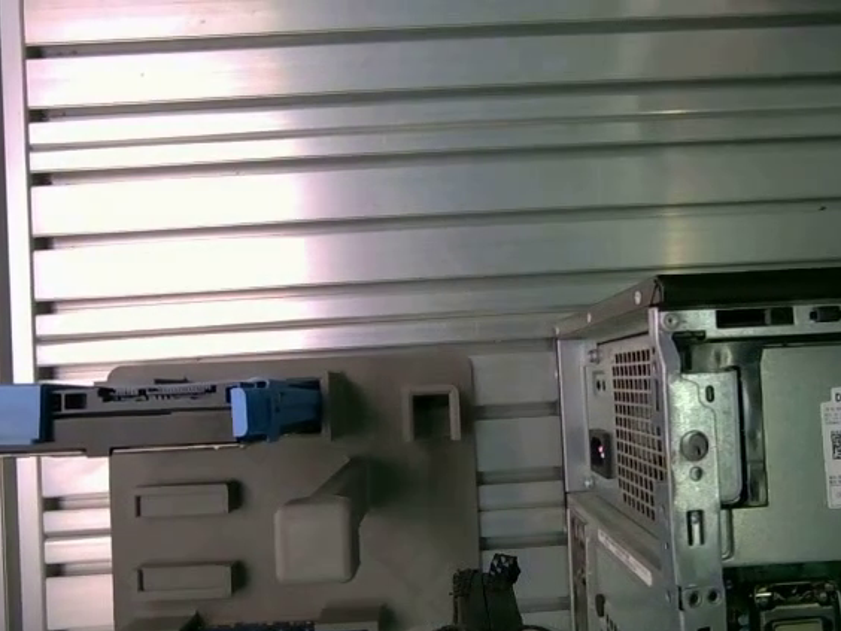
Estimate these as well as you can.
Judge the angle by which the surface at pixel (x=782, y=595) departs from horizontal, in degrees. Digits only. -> 8
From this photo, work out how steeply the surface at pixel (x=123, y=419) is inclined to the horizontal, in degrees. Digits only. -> 1
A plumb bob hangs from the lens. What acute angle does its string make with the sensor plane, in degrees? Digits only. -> 83
